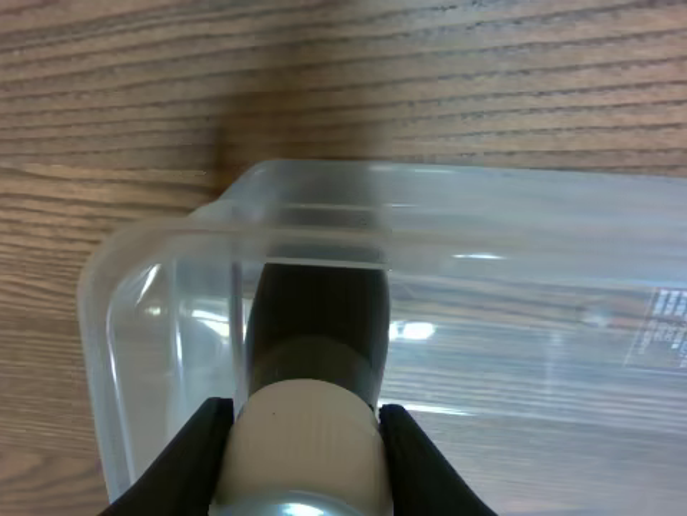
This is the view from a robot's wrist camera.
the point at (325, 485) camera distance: 0.070 metres
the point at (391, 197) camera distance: 0.173 metres
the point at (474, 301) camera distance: 0.198 metres
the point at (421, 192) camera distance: 0.173 metres
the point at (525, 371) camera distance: 0.213 metres
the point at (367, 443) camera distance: 0.078 metres
